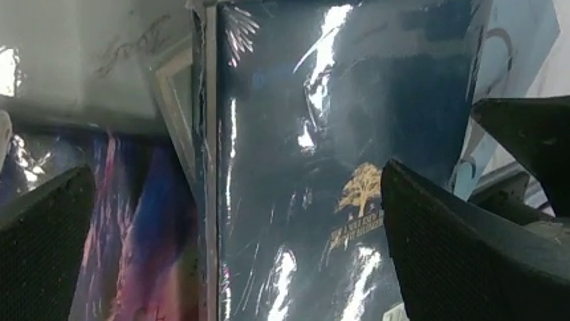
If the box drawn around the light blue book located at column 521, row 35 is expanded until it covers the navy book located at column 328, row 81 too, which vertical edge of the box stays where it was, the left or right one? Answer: right
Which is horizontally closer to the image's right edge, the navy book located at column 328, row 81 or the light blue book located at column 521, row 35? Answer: the light blue book
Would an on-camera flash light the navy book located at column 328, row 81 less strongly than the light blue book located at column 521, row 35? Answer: no
